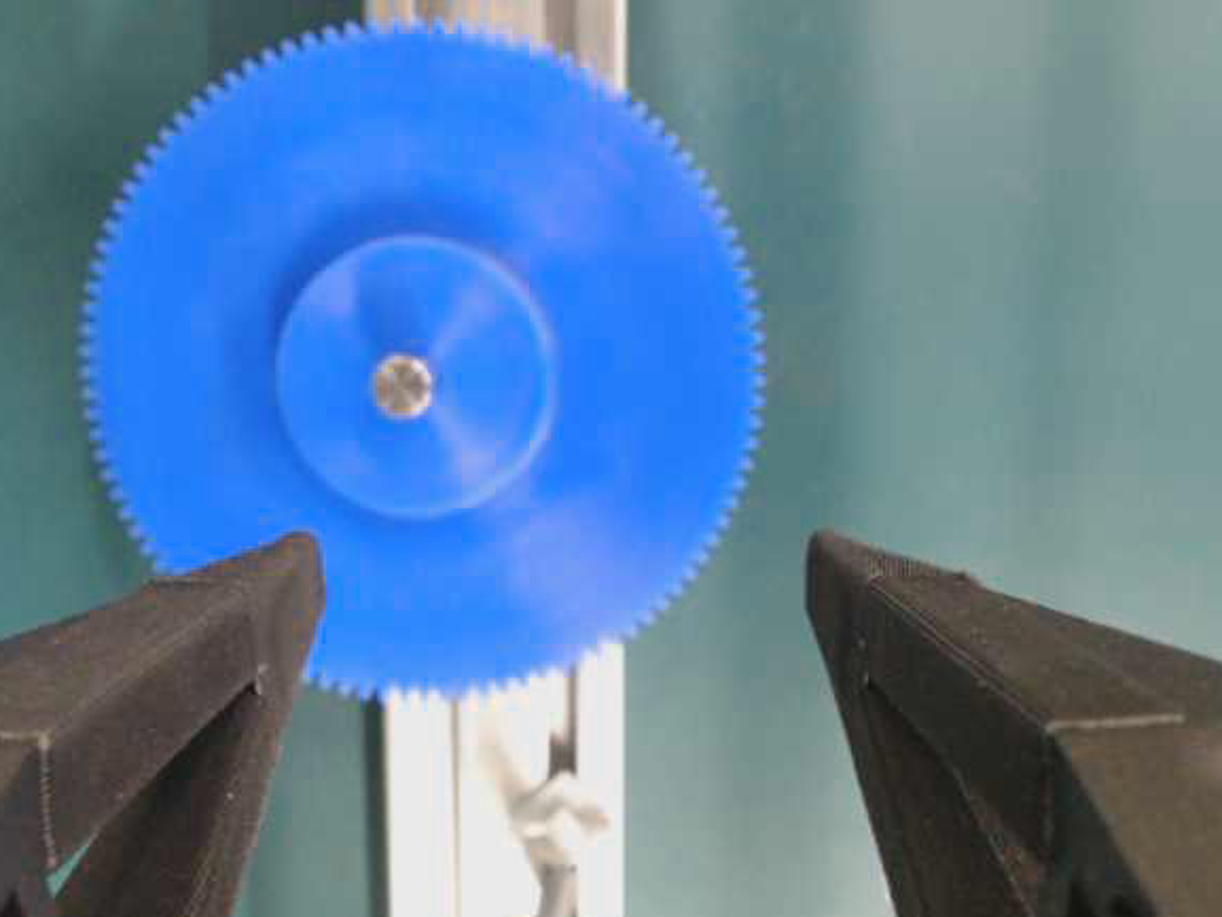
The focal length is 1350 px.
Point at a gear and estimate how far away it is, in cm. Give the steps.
Position in the image: (418, 361)
Endpoints: (146, 156), (704, 555)
Size in the image = sqrt((704 - 146)**2 + (555 - 156)**2) = 686 px
True size ~ 15.0 cm
Distance from the camera = focal length * true size / size in the image = 1350 * 15.0 / 686 = 29.5 cm
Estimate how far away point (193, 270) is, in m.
0.293
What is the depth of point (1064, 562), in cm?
36.1
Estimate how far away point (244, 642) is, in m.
0.137
